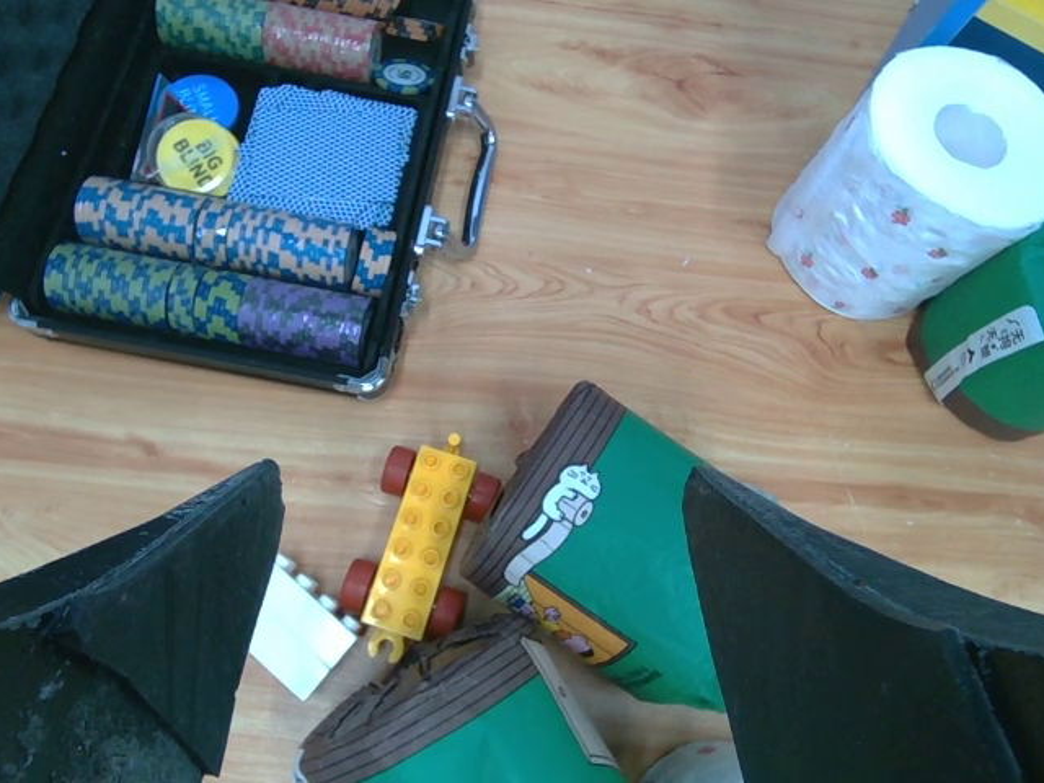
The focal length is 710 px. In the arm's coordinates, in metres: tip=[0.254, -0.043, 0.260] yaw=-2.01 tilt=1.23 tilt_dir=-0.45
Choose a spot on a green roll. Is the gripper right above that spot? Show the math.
Green roll: at (1039, 338)
Spot straight below the gripper: (461, 571)
Gap right in the picture ≈ 0.275 m
Gap up in the picture ≈ 0.110 m
Picture right, in the arm's axes = (cos(yaw), sin(yaw)) = (cos(-2.01), sin(-2.01)) = (-0.425, -0.905)
Picture up, in the arm's axes = (-sin(yaw), cos(yaw)) = (0.905, -0.425)
Move = gap right * picture right + gap up * picture up = 0.275 * (-0.425, -0.905) + 0.110 * (0.905, -0.425) = (-0.017, -0.296) m
New position = tip + move = (0.254, -0.043) + (-0.017, -0.296) = (0.237, -0.339) m
Distance to move = sqrt((-0.017)^2 + (-0.296)^2) = 0.296 m
Lined up (within 0.02 m)? 0.296 >= 0.02, so no
